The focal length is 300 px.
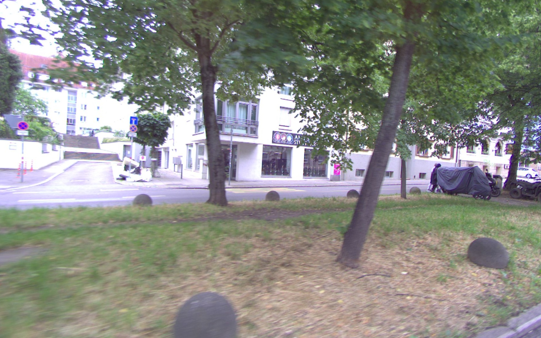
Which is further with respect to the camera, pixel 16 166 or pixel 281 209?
pixel 16 166

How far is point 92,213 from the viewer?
587cm

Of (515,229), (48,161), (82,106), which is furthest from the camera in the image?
(82,106)

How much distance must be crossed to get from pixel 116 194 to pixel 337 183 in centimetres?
1338

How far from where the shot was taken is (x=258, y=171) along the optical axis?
1998cm

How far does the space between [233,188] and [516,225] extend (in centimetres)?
1109

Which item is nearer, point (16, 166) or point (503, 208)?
point (503, 208)

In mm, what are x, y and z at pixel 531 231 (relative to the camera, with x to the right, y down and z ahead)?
(5172, 1184, 5798)

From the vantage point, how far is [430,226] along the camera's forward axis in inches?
229

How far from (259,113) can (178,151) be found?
502 inches

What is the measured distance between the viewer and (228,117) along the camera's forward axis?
60.2 feet

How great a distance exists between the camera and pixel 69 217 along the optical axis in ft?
18.9

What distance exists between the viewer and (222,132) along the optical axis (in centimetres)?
1765

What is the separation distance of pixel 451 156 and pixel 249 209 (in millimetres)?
30500

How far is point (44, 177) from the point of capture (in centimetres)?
1613

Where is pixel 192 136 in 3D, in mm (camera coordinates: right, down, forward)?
(-4962, -2002, 19372)

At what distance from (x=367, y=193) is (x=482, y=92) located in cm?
372

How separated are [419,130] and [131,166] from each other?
15501 mm

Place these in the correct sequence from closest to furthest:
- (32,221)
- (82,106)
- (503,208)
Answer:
(32,221), (503,208), (82,106)

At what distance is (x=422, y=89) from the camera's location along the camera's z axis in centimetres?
563

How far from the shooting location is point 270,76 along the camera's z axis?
326cm

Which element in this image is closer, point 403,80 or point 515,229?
point 403,80

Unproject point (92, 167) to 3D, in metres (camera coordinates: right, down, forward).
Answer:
(-14.25, -0.15, 24.41)
